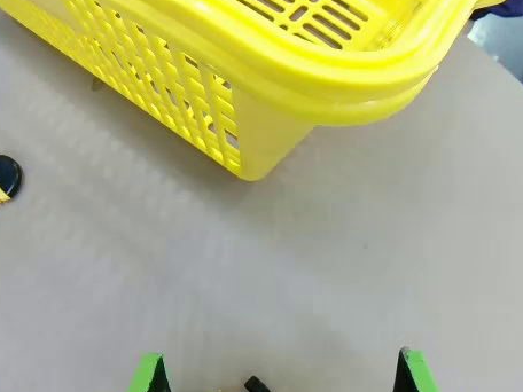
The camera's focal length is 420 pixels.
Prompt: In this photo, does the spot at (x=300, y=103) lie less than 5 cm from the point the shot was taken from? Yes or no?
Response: no

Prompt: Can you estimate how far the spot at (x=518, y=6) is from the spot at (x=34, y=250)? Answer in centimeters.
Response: Roughly 62.1 cm in a straight line.

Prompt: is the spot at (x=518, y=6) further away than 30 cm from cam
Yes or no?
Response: yes

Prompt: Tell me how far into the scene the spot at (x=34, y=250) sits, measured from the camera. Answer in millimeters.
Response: About 243 mm from the camera.

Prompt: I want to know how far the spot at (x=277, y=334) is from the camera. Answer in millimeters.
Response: It's 244 mm away.

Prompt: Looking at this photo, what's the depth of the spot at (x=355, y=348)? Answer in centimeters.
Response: It's 24.6 cm away.

